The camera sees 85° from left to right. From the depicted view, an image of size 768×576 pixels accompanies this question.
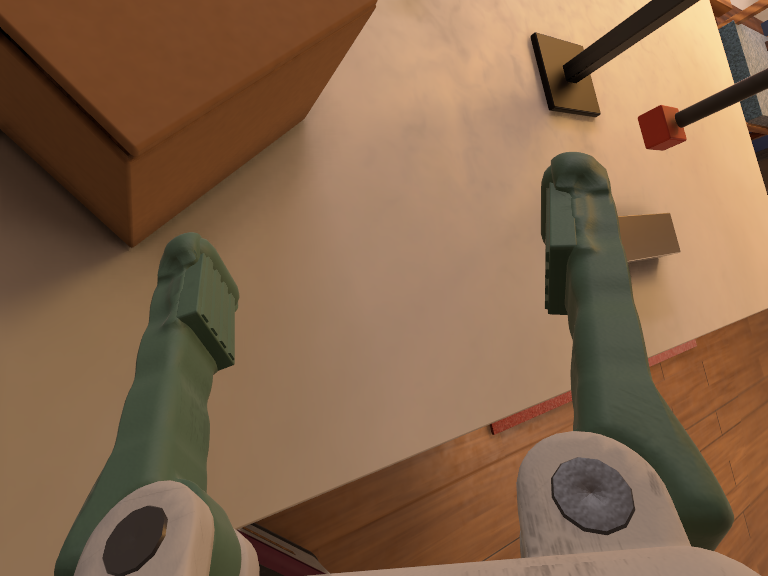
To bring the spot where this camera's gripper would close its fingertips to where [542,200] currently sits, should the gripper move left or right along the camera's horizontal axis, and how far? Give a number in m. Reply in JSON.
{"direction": "right", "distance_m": 0.048}

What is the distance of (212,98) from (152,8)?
36 mm

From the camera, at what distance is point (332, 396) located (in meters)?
0.28

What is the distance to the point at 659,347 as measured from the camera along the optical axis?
486mm

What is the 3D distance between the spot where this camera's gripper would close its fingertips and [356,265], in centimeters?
17.2

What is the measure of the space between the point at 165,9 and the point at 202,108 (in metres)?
0.04

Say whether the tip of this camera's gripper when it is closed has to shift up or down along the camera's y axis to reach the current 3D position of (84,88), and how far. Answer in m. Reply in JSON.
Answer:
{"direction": "up", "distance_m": 0.046}

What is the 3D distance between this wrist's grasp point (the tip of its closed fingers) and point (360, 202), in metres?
0.19

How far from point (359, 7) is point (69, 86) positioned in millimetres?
130

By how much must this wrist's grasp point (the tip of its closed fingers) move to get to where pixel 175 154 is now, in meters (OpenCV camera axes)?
(-0.081, -0.036, 0.033)

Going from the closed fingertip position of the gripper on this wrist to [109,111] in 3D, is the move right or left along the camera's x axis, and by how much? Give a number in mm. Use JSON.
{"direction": "left", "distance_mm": 87}

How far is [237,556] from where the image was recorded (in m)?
0.07

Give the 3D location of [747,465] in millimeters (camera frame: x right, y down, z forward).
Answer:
(1960, 957, 2259)

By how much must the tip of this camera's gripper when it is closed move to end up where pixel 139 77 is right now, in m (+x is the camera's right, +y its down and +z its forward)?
(-0.081, -0.054, 0.009)

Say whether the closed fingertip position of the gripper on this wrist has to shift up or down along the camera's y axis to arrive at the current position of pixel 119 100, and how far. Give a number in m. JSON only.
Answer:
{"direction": "up", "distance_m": 0.045}

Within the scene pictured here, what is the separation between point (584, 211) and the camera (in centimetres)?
10.0

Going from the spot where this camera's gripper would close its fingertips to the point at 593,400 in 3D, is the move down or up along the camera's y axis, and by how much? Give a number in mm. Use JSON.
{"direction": "down", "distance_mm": 35}

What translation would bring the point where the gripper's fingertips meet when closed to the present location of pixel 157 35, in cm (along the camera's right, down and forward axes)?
(-7.8, -7.2, 1.4)

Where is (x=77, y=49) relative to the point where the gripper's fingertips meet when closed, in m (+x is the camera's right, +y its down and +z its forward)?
(-0.096, -0.059, 0.001)

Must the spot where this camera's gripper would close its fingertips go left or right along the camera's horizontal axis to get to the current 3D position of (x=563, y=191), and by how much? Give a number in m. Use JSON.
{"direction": "right", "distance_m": 0.049}
